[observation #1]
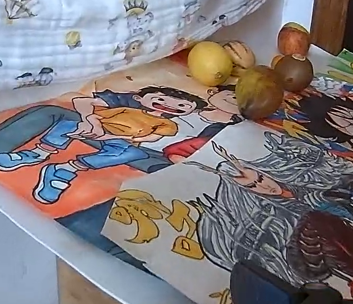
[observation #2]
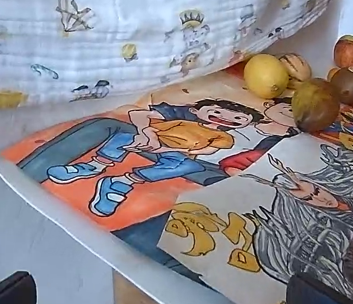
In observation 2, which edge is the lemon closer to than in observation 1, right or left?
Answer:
Right.
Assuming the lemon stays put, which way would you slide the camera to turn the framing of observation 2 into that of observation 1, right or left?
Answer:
Right.
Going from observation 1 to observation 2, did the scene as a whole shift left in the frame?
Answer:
No.
